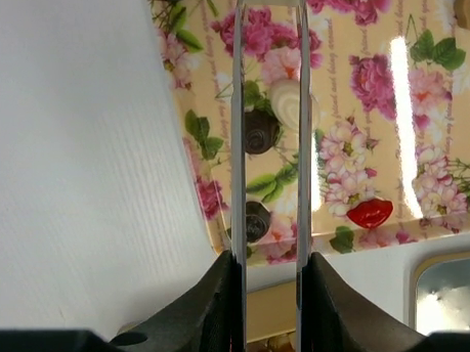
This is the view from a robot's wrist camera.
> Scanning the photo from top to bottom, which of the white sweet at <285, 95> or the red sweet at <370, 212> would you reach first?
The white sweet.
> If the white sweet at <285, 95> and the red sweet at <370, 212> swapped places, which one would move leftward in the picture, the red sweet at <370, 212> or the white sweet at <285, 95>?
The red sweet.
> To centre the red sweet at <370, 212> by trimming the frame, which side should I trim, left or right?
Left.
